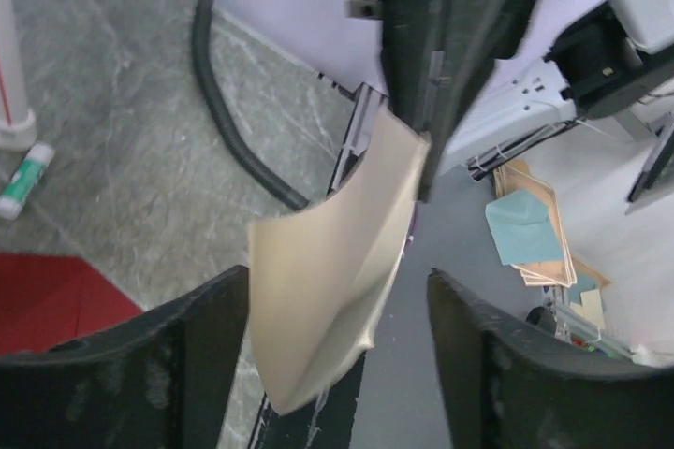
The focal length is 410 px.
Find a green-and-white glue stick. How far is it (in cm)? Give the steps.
Location: (9, 203)
Edges: (2, 217), (44, 145)
Apparent size = sqrt((44 - 2)^2 + (217 - 145)^2) = 83 px
Real size ≈ 8.3 cm
Depth = focal length * real size / apparent size = 410 * 8.3 / 83 = 41.0 cm
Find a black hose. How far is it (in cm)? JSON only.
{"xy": [274, 184], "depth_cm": 55.2}
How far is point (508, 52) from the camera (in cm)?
17.1
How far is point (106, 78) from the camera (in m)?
0.503
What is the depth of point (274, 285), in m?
0.148
